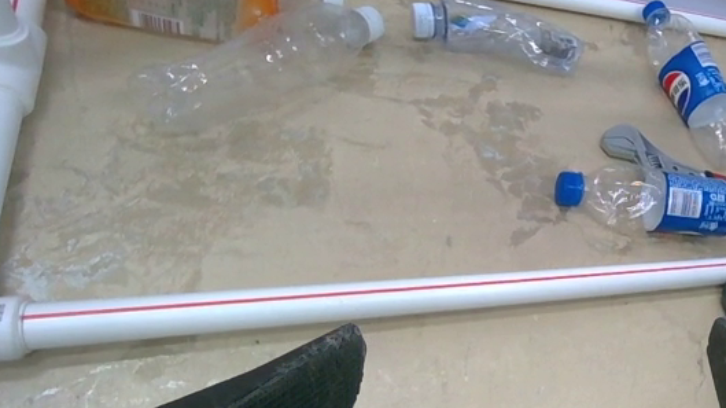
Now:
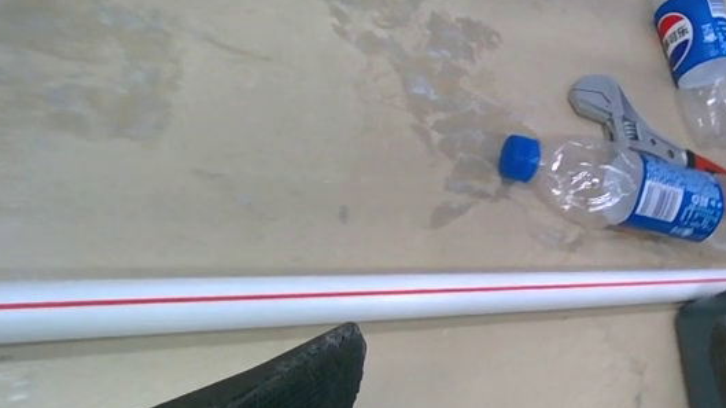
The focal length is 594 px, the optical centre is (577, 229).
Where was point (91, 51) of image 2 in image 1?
[279, 157]
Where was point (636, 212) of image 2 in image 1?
[667, 213]
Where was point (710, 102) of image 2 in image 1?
[717, 132]
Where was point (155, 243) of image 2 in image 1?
[331, 269]
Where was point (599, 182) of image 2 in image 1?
[633, 195]
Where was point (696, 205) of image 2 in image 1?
[715, 201]
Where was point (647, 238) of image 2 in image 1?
[684, 240]
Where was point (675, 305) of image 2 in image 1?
[718, 289]
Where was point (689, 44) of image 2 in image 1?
[689, 91]
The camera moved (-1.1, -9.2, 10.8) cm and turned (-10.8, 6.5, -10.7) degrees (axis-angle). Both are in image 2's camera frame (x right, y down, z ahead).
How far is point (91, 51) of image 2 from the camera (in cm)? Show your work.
Same point in image 1: (279, 157)
Lens distortion: small
With the camera's turn undone = (279, 157) rotated by (10.8, -6.5, 10.7) degrees = (203, -38)
Disparity in x = 203 - 91 = 112 px
Pixels from centre = 203 - 577 = -374 px
Depth = (focal length · move right - pixels from centre · move ahead) / disparity = (594 · (-1.1) - (-374) · 10.8) / 112 = (-653.4 - (-4039.2)) / 112 = 3385.8 / 112 = 30.2 cm
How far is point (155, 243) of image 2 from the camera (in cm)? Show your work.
Same point in image 1: (331, 269)
Lens distortion: small
With the camera's turn undone = (331, 269) rotated by (10.8, -6.5, 10.7) degrees = (252, 100)
Disparity in y = 100 - 243 = -143 px
Pixels from centre = 100 - 229 = -129 px
Depth = (focal length · move down - pixels from centre · move ahead) / disparity = (594 · (-9.2) - (-129) · 10.8) / (-143) = (-5464.8 - (-1393.2)) / (-143) = -4071.6 / (-143) = 28.5 cm
